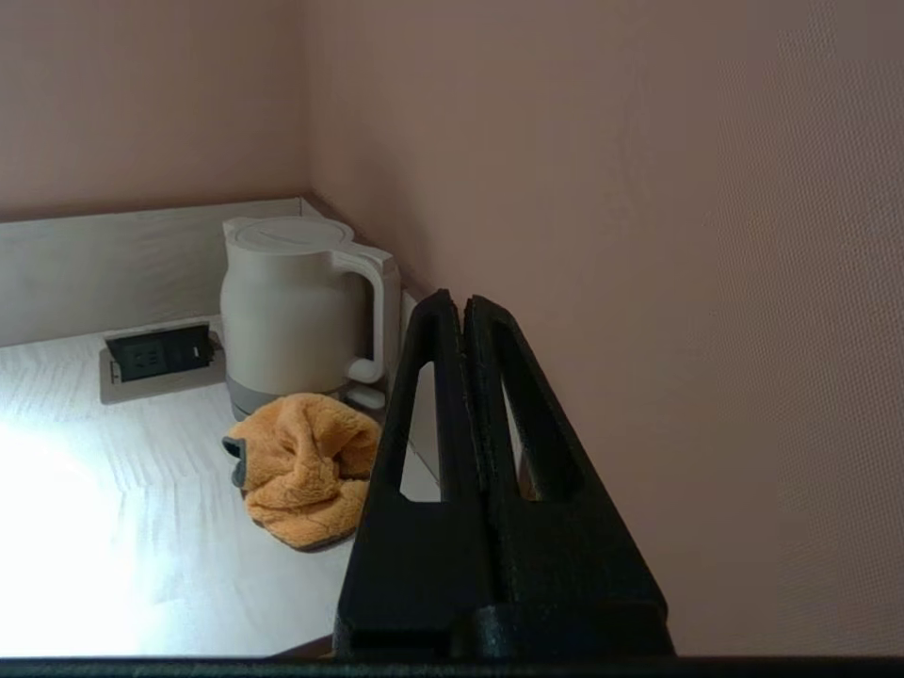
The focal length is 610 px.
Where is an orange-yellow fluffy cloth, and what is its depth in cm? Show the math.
Pixel: (301, 467)
Endpoints: (289, 394), (336, 542)
Size in the image = √((336 - 289)² + (542 - 394)²) = 155 px
Real size ≈ 12.7 cm
Distance from the camera = focal length × real size / size in the image = 610 × 12.7 / 155 = 50.0 cm
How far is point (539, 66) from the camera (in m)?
0.355
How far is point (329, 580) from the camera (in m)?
0.453
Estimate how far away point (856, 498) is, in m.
0.235
